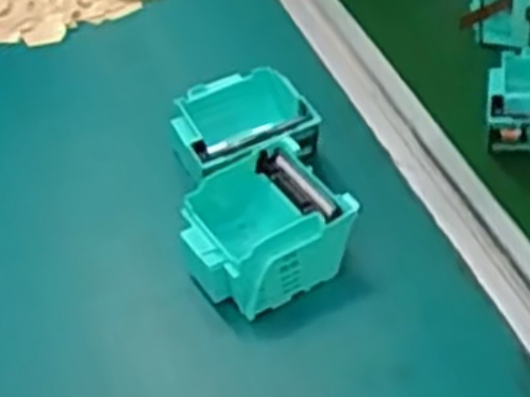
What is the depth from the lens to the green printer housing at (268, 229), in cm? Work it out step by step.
Edge pixels: (197, 285), (354, 197)
True size across the line of sight ≈ 9.4 cm
Size in pixels = √((354 − 197)² + (285 − 197)²) = 180 px
Focal length ≈ 970 px
Distance = focal length × true size ÷ size in pixels = 970 × 9.4 ÷ 180 = 50.7 cm
